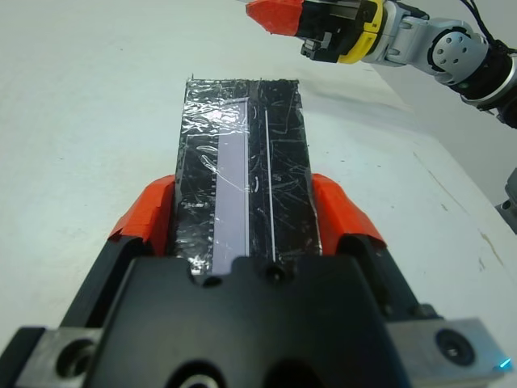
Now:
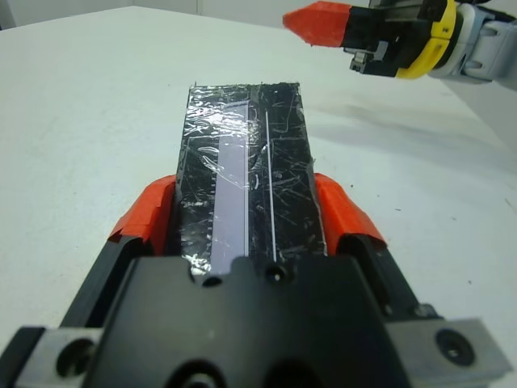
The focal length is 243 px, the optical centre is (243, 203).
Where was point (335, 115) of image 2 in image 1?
hidden
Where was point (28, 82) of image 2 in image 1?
out of view
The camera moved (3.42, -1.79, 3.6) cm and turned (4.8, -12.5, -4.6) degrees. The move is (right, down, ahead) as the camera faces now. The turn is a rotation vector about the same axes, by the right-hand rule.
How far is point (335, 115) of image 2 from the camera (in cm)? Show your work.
Match in image 1: hidden, so can't triangulate
Depth ≈ 25.1 cm
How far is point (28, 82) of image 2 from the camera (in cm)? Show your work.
Match in image 1: out of view, so can't triangulate
Depth ≈ 25.7 cm
